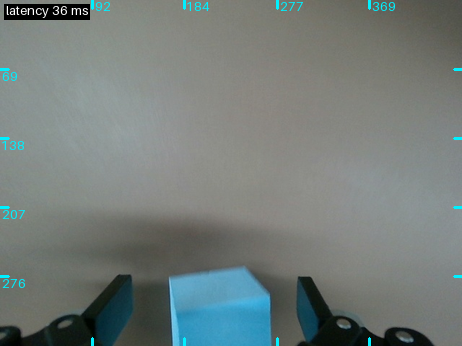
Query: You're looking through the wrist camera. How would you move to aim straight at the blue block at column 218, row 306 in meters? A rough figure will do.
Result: right by 0.00 metres; down by 0.01 metres
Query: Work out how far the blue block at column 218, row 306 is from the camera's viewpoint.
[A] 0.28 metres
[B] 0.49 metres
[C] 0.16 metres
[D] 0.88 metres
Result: [C]
